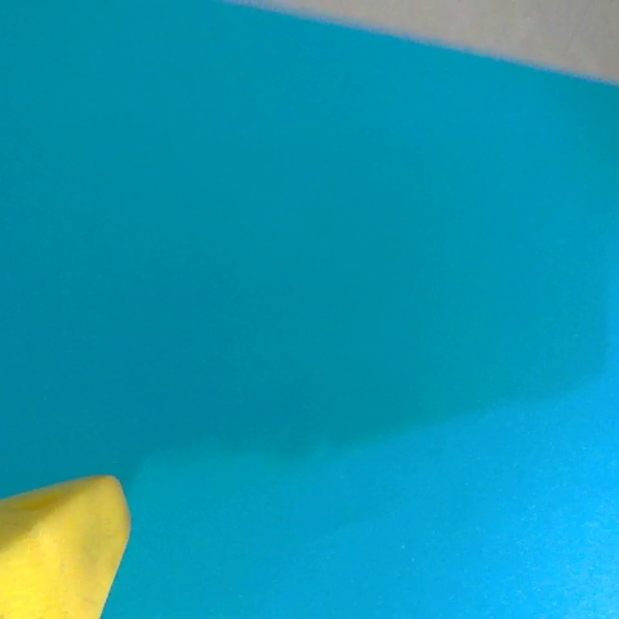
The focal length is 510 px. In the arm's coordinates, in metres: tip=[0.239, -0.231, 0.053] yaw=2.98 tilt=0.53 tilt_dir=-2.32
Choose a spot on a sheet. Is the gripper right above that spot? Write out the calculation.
Sheet: pixel (330, 258)
Spot straight below the gripper: (332, 448)
Error right in the picture ≈ -0.001 m
Error up in the picture ≈ 0.048 m
Picture right, in the arm's axes = (cos(yaw), sin(yaw)) = (cos(2.98), sin(2.98)) = (-0.987, 0.161)
Picture up, in the arm's axes = (-sin(yaw), cos(yaw)) = (-0.161, -0.987)
Move = error right × picture right + error up × picture up = -0.001 × (-0.987, 0.161) + 0.048 × (-0.161, -0.987) = (-0.007, -0.048) m
Target = tip + move = (0.239, -0.231) + (-0.007, -0.048) = (0.232, -0.279) m
Distance to move = √((-0.007)² + (-0.048)²) = 0.049 m
Lined up (within 0.02 m)? 0.049 ≥ 0.02, so no
